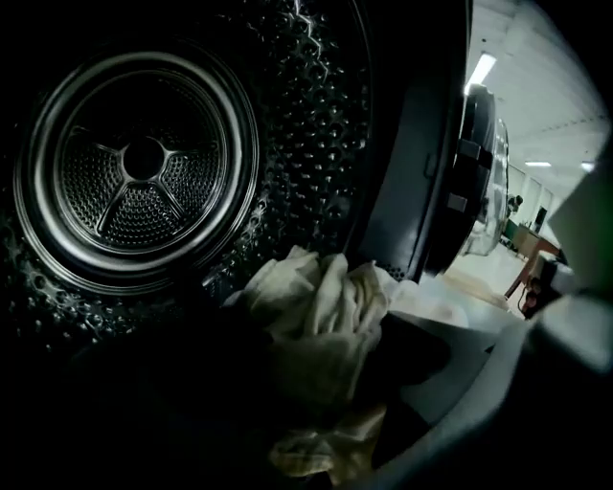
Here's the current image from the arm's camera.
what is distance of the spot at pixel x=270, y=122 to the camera 30.8 cm
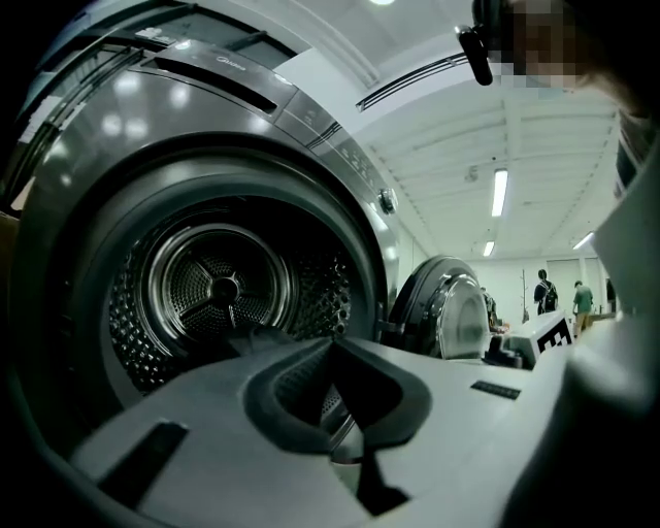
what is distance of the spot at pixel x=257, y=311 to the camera 58.0 cm
